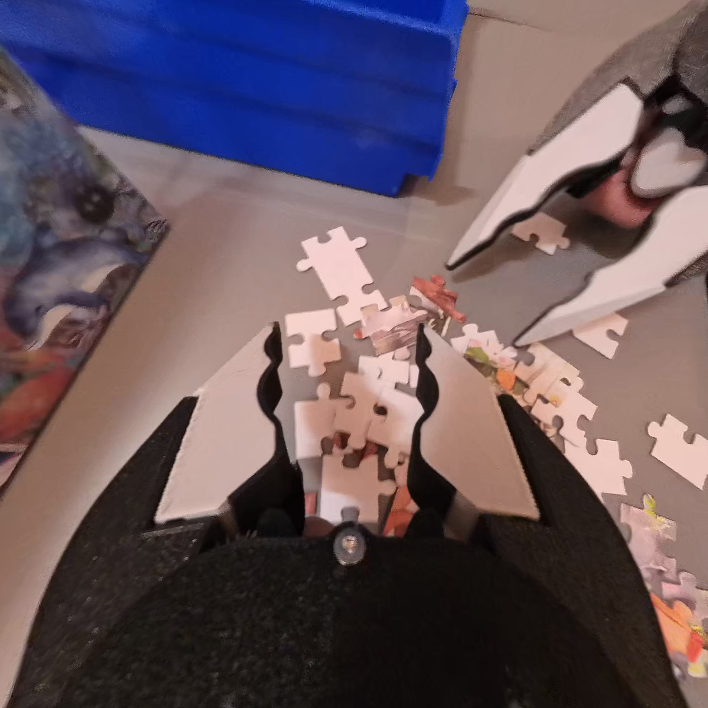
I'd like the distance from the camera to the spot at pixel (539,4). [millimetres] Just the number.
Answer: 298
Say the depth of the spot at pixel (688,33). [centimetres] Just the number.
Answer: 12
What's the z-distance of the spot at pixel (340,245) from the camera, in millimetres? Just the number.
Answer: 207
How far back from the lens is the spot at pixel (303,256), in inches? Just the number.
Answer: 8
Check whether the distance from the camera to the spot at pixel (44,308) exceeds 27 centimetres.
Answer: No
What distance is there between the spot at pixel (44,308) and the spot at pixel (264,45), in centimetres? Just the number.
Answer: 17
